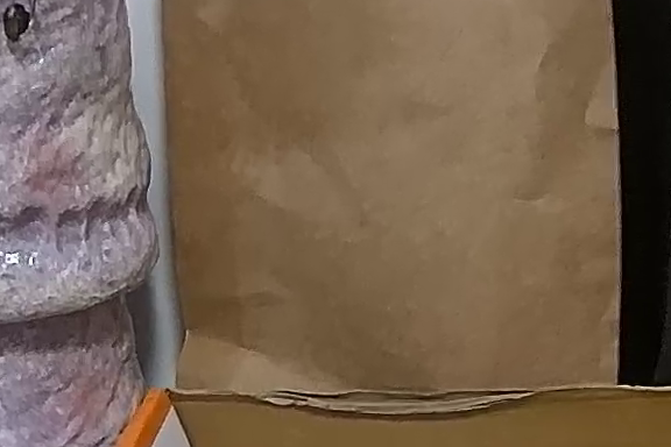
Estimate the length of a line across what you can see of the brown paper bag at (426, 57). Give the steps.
True span ≈ 20.7 cm
Edge pixels: (164, 66), (612, 52)
Span in pixels = √((612 − 164)² + (66 − 52)²) = 448 px
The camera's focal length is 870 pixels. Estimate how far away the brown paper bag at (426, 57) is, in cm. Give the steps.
Distance from the camera = focal length × true span ÷ span in pixels = 870 × 20.7 ÷ 448 = 40.2 cm
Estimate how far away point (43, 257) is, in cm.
34.9
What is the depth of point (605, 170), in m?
0.36
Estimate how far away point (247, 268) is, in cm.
40.7
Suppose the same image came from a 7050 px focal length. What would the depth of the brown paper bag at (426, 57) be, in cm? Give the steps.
Distance from the camera = focal length × true span ÷ span in pixels = 7050 × 20.7 ÷ 448 = 325.7 cm
